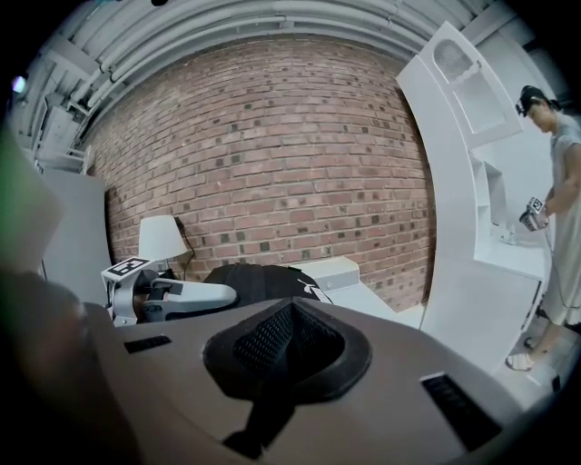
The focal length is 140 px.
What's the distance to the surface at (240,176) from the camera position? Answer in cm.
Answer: Looks like 56.5 cm.
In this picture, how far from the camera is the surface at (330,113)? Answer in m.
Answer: Maybe 0.556 m.
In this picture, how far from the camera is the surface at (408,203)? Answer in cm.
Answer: Looks like 60.6 cm.
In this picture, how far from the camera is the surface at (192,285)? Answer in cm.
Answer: 13.2 cm or so.
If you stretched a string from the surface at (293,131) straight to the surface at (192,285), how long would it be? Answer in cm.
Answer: 68.6 cm or so.
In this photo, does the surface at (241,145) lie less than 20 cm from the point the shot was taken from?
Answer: no
